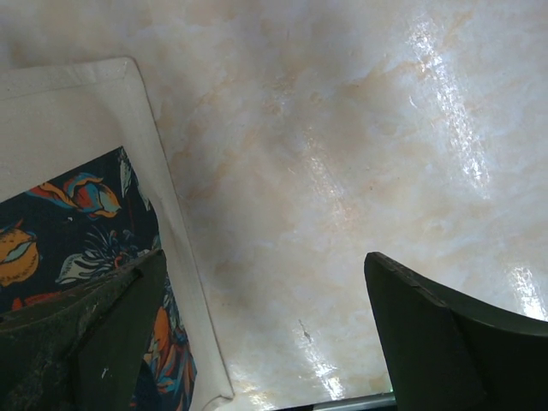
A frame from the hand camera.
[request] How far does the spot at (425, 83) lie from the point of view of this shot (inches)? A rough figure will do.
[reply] Around 8 in.
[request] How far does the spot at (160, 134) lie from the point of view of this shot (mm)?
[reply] 252 mm, roughly.
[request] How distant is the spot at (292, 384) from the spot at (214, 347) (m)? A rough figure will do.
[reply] ~0.09 m
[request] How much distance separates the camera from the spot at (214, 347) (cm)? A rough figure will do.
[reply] About 33 cm.
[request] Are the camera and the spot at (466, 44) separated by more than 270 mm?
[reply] No.
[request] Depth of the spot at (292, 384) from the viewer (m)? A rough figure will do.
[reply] Somewhere near 0.33 m.
